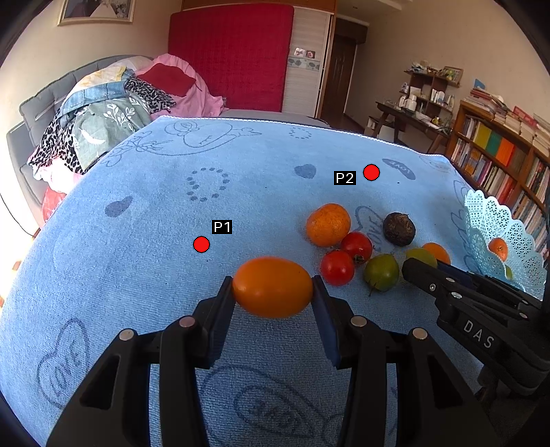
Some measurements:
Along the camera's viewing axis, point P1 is 6.6 inches out.
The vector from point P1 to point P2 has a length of 11.0 inches.
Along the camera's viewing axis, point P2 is 12.1 inches out.
